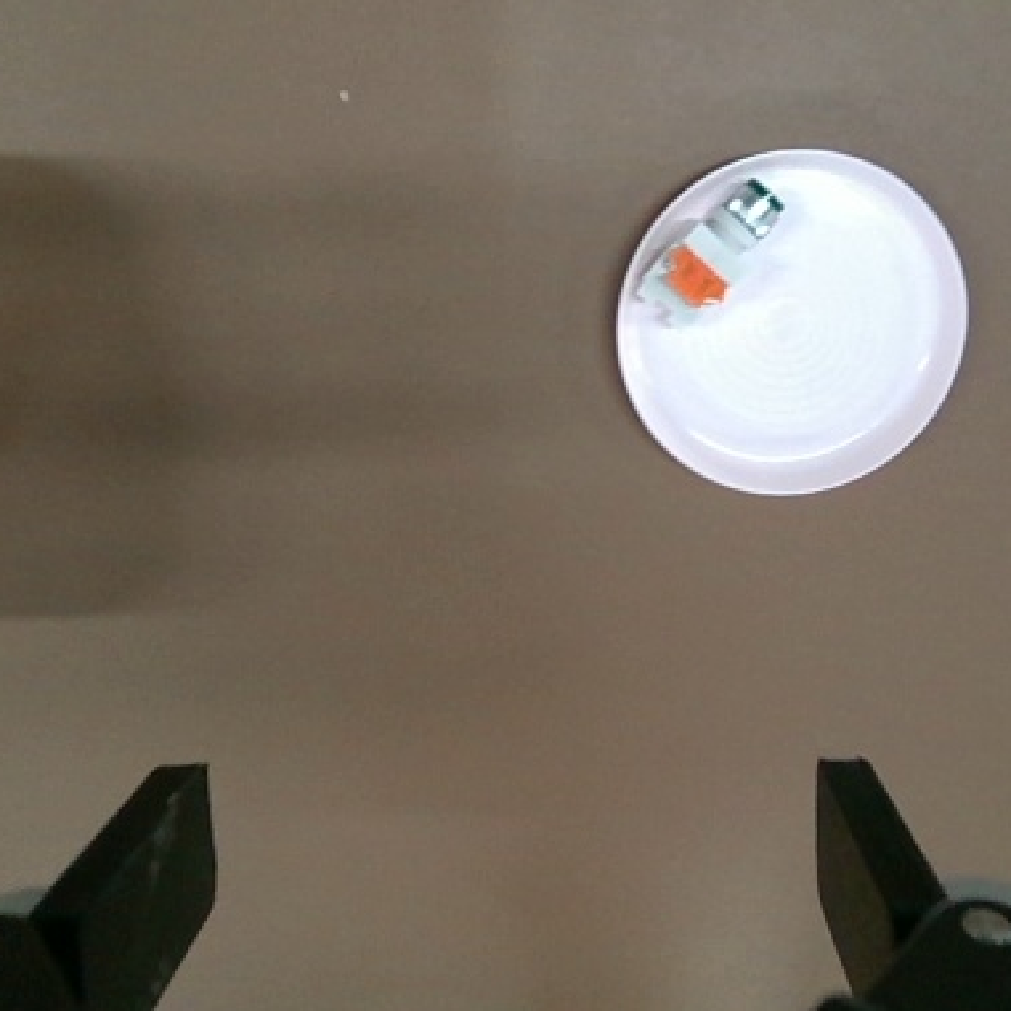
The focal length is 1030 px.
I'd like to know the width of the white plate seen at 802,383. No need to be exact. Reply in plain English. It measures about 7 inches.
